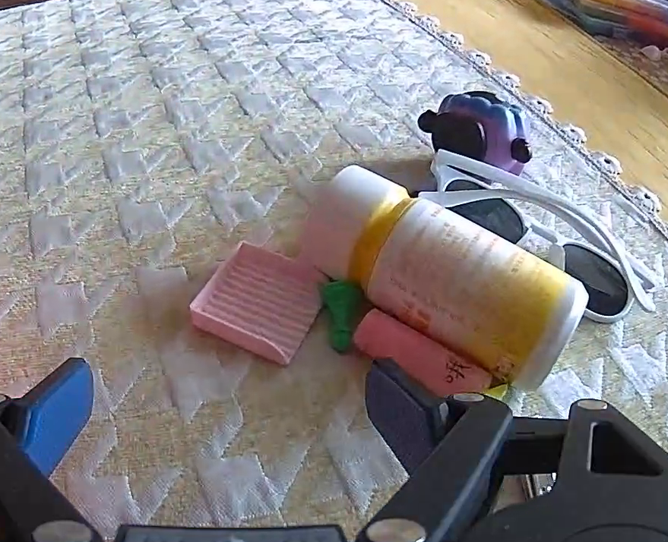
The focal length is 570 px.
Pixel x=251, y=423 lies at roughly 0.188 metres from the camera.
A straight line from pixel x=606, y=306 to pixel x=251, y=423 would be 0.164 metres long.
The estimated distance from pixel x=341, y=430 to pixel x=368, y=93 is 0.230 metres.
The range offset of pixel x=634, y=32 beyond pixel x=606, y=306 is 0.264 metres.
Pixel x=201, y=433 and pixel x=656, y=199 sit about 0.291 metres from each other.
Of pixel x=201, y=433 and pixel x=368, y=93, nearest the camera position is pixel x=201, y=433.
